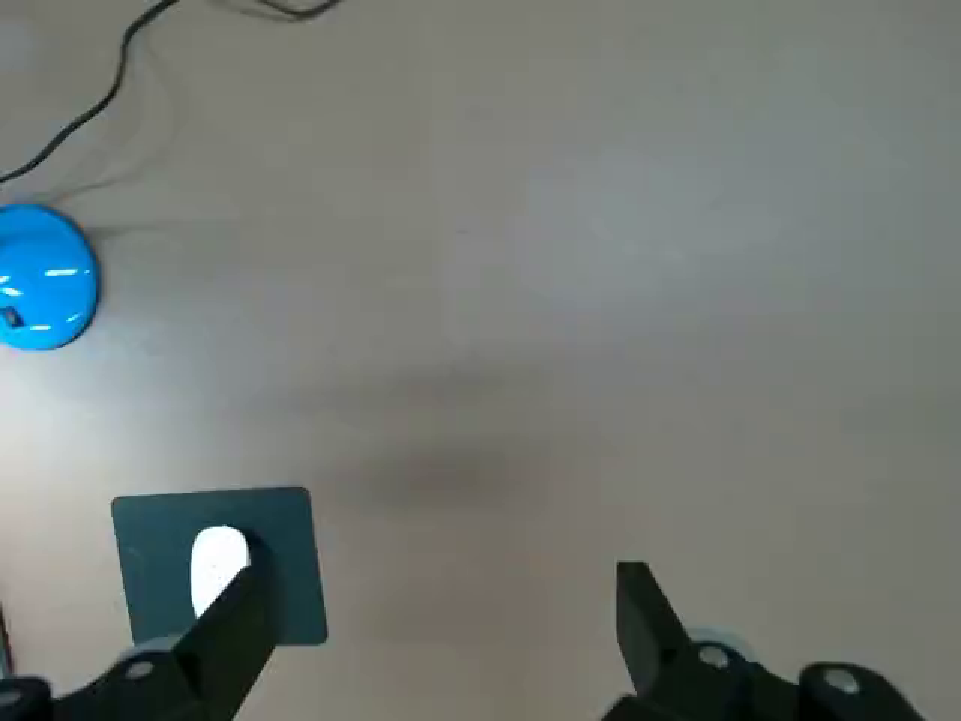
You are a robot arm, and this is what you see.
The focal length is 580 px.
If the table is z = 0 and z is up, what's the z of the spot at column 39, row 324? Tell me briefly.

Its height is 1.6 centimeters.

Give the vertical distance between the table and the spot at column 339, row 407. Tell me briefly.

It's 0.0 centimeters up.

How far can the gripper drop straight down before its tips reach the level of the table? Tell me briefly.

I'd estimate 37.1 centimeters.

